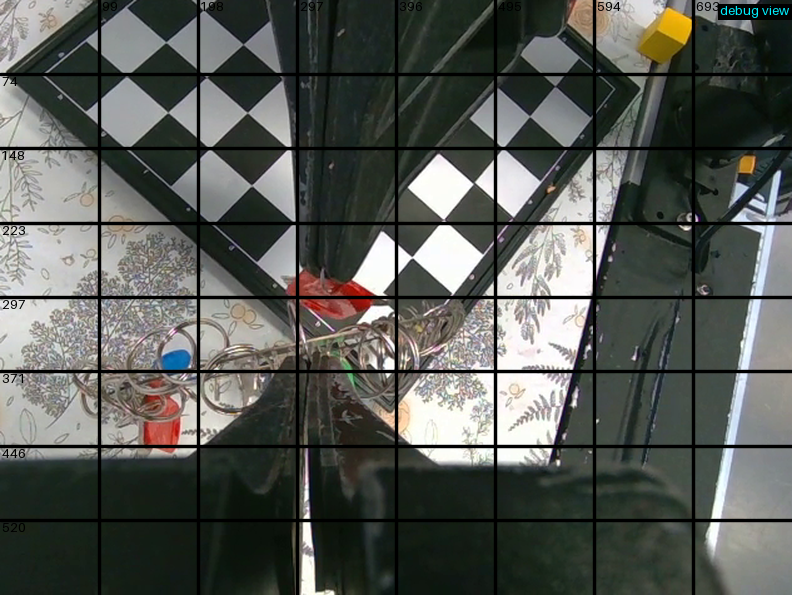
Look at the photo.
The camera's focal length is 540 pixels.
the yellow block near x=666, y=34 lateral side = right
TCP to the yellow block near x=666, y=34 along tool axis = 34.8 centimetres
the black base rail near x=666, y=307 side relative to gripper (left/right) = right
